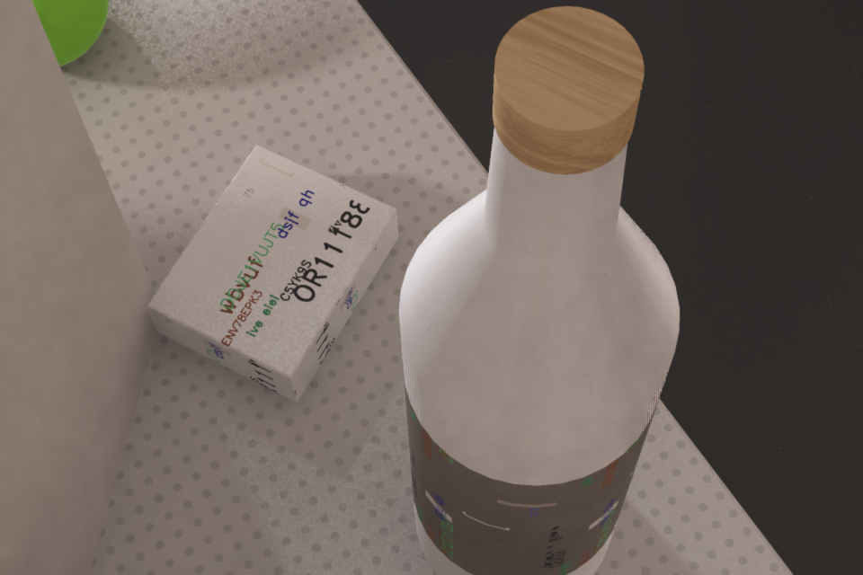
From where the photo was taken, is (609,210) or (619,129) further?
(609,210)

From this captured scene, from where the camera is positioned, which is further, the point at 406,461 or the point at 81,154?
the point at 406,461

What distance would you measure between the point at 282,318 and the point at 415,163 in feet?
0.338

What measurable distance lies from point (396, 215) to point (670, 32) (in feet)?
3.379

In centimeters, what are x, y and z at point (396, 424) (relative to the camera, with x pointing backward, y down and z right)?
(-58.3, 5.4, -1.4)

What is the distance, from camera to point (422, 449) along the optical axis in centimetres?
44.1

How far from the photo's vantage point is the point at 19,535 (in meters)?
0.474

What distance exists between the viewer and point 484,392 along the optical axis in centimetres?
37.5

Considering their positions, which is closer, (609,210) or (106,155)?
(609,210)

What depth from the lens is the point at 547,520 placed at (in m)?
0.446

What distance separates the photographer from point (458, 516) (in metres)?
0.463

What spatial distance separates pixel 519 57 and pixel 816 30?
4.416 ft

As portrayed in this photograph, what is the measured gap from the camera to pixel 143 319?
578 millimetres

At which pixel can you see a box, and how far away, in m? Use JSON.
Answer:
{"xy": [275, 271], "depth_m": 0.583}

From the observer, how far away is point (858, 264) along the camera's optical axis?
1442 mm

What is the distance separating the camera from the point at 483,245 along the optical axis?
0.353 metres

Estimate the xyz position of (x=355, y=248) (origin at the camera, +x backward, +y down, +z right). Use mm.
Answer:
(-587, -16, -30)

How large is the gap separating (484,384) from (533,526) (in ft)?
0.301
